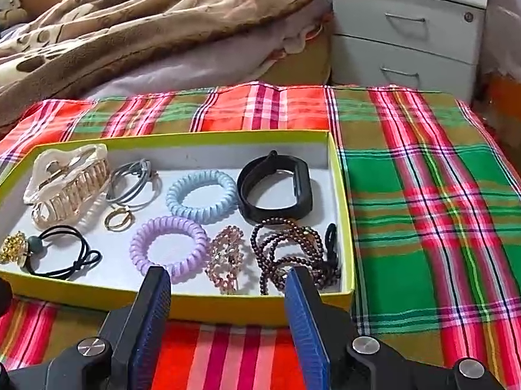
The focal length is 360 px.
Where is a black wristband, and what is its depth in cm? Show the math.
Location: (261, 167)
Opposite edges: (237, 189), (310, 182)
Apparent span = √((310 − 237)² + (189 − 182)²) = 73 px
Actual span ≈ 5.3 cm
Distance from the camera = focal length × actual span / apparent span = 360 × 5.3 / 73 = 26.1 cm
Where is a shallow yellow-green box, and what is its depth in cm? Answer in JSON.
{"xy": [190, 297], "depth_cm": 17.7}
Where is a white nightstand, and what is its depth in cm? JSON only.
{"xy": [405, 32], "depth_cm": 72.5}
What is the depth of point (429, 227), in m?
0.224
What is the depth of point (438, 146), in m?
0.291
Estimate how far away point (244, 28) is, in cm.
67.2
